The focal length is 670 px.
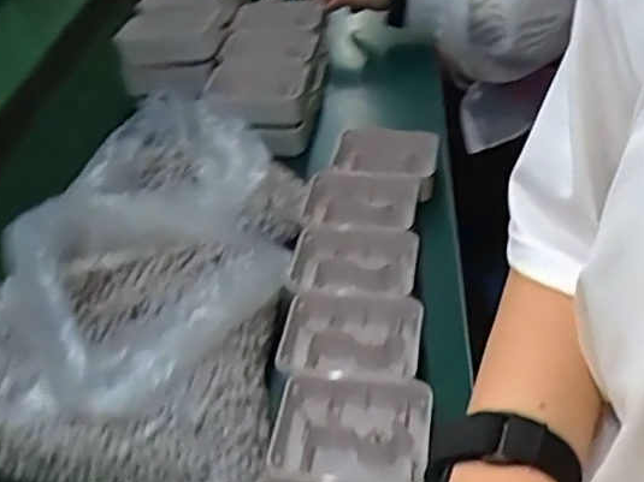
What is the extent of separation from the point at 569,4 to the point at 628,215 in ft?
2.935

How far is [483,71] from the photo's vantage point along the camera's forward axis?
1.017 meters

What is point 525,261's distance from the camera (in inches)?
13.85

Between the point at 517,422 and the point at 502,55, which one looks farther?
the point at 502,55

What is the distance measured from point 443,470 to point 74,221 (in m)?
0.427

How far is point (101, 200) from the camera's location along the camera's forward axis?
25.51 inches

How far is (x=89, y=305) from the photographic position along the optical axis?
25.99 inches

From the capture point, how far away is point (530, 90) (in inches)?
46.51

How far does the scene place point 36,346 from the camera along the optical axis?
20.82 inches

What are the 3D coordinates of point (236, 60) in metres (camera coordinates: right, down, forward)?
(-0.117, -0.249, 0.941)

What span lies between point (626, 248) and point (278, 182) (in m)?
0.574

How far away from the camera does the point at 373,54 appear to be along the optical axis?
115.4 cm

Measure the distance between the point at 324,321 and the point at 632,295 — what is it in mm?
463

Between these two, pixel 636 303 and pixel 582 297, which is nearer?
pixel 636 303

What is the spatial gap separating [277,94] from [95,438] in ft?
1.733

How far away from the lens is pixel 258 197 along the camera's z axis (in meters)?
0.737

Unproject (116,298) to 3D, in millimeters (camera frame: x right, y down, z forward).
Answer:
(-200, 56, 670)

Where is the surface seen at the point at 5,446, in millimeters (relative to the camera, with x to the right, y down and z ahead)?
(-233, 152, 512)

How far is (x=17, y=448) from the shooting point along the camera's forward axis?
51.5 cm

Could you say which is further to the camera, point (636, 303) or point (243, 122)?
point (243, 122)

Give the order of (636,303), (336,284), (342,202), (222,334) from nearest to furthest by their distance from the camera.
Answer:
(636,303)
(222,334)
(336,284)
(342,202)

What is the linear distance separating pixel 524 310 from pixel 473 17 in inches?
30.89

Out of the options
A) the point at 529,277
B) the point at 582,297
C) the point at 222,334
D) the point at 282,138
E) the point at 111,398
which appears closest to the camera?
the point at 582,297
